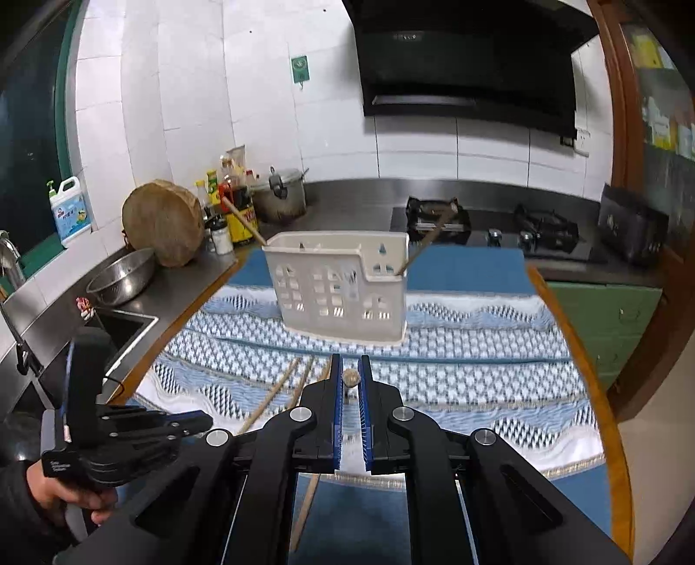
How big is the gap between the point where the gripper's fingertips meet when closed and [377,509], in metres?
0.18

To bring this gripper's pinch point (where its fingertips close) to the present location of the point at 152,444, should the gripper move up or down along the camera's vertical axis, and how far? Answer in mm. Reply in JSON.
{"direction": "down", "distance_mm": 74}

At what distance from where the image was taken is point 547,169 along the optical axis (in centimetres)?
81.1

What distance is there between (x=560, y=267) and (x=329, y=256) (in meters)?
0.65

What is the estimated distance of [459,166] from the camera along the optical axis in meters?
0.93

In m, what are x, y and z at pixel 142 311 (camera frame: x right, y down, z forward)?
(-0.547, 0.043, 0.564)

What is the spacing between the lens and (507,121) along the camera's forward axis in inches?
28.37

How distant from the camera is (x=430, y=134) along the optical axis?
2.902 ft

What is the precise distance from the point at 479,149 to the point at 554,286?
64.0 cm

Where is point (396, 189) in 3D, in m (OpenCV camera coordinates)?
(0.204, -0.437, 1.024)

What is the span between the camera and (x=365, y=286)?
1.082ft

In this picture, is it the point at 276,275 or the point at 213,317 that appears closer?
the point at 276,275

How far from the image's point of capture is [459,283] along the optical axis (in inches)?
19.12

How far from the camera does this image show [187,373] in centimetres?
35.5

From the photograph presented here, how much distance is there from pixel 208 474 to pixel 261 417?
0.909 feet

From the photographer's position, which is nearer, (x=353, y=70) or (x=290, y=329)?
(x=290, y=329)

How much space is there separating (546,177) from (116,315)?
5.430 ft

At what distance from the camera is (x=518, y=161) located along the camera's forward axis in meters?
0.84

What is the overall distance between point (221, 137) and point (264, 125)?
7.89 inches

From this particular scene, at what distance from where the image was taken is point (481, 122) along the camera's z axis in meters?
0.80

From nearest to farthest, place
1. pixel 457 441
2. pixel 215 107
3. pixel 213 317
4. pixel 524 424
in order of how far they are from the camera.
pixel 457 441
pixel 524 424
pixel 213 317
pixel 215 107

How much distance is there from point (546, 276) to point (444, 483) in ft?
2.40

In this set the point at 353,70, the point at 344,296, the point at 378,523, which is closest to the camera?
the point at 378,523

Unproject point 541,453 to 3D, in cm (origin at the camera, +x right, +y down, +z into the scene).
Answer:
(21.4, 17.3, 19.8)

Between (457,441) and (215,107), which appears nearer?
(457,441)

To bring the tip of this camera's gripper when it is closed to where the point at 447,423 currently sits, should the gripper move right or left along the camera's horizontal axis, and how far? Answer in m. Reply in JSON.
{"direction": "right", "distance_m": 0.112}

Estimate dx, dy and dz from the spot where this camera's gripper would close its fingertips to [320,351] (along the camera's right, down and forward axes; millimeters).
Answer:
(-38, 43, 248)
